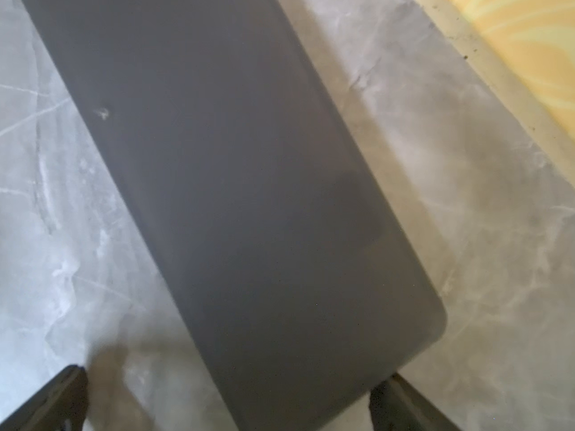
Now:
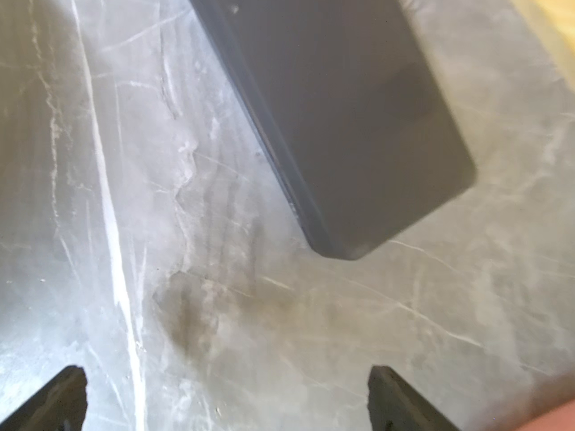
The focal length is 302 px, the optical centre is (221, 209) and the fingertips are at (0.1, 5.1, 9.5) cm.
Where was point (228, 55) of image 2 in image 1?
[110, 164]
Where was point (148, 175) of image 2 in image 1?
[10, 308]
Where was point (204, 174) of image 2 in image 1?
[86, 305]
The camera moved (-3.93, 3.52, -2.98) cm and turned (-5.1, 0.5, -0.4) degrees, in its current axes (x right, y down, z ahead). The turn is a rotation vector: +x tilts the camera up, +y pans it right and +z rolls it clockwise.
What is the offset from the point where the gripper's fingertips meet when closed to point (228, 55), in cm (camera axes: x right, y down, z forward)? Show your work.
In image 1: (110, 164)
Lens distortion: small
Without the rotation = (110, 164) rotated by (5.1, -0.5, 0.4) degrees = (105, 135)
Parallax in x = 105 − 228 = -123 px
Pixels from centre = 105 − 221 = -116 px
Depth = (focal length × move right − pixels from centre × move ahead) ÷ parallax = (302 × (-3.93) − (-116) × (-2.98)) ÷ (-123) = (-1186.86 − 345.68) ÷ (-123) = -1532.54 ÷ (-123) = 12.5 cm
Right of the camera ≈ 0.3 cm
Down from the camera ≈ -6.0 cm
From the fingertips = (right, down, depth) − fingertips = (0.3, -6.0, 12.5) − (0.1, 5.1, 9.5) = (0.2, -11.1, 3.0) cm
Would the fingertips close on that exact spot? no
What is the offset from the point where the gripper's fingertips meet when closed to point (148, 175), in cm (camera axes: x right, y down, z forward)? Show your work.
In image 1: (10, 308)
Lens distortion: small
Without the rotation = (10, 308) rotated by (5.1, -0.5, 0.4) degrees = (11, 278)
Parallax in x = 11 − 148 = -137 px
Pixels from centre = 11 − 221 = -210 px
Depth = (focal length × move right − pixels from centre × move ahead) ÷ parallax = (302 × (-3.93) − (-210) × (-2.98)) ÷ (-137) = (-1186.86 − 625.8) ÷ (-137) = -1812.66 ÷ (-137) = 13.2 cm
Right of the camera = (x − centre x) × depth ÷ focal length = (148 − 221) × 13.2 ÷ 302 = -3.2 cm
Down from the camera = (y − centre y) × depth ÷ focal length = (175 − 209) × 13.2 ÷ 302 = -1.5 cm
From the fingertips = (right, down, depth) − fingertips = (-3.2, -1.5, 13.2) − (0.1, 5.1, 9.5) = (-3.3, -6.6, 3.7) cm
Would the fingertips close on that exact spot? no
